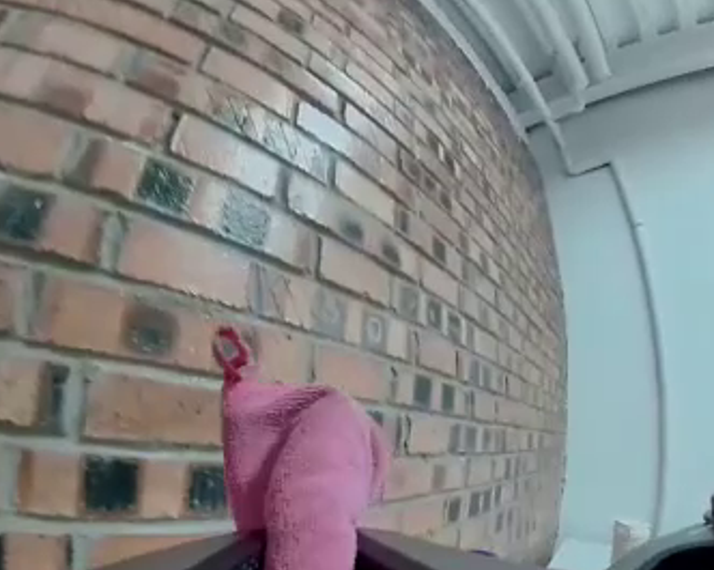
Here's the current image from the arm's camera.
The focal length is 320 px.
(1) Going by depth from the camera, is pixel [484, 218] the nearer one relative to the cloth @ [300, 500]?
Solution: nope
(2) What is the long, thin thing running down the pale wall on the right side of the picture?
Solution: It is a pipe or conduit fixed to the wall.
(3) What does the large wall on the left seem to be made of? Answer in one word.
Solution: Brick
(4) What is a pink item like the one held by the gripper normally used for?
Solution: It is normally used for wiping or drying things.
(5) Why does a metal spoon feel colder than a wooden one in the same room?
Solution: Metal conducts heat away from your hand faster than wood does.
